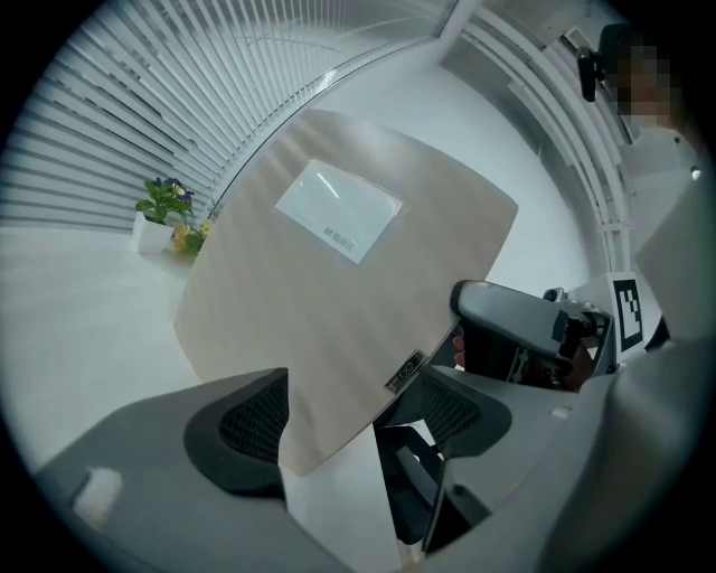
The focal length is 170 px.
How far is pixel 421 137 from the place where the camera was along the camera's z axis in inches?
26.52

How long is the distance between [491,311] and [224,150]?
61.2cm

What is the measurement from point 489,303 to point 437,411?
63 mm

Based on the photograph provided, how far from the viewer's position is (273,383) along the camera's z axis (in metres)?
0.07

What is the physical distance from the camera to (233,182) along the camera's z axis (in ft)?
1.24

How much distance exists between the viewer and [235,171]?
1.213 ft

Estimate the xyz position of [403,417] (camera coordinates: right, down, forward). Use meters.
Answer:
(0.180, 0.535, 0.565)

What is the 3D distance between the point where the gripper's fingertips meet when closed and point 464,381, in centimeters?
6.6

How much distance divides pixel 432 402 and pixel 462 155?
3.710 feet

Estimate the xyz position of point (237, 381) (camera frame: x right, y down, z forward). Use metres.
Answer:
(-0.051, 0.041, 0.057)

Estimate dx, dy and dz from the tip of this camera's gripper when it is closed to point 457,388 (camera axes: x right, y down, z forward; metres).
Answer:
(0.030, -0.013, -0.056)

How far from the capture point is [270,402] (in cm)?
6.0

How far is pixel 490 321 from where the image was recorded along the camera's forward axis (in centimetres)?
8.0

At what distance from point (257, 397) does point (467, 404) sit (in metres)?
0.08

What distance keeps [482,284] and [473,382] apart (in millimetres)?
55

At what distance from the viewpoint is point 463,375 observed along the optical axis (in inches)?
2.47

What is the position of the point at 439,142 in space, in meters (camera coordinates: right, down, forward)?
(0.426, -0.753, 0.684)

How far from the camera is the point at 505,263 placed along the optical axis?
0.78 metres

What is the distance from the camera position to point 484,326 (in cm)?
8.2

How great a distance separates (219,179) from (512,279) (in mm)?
1397
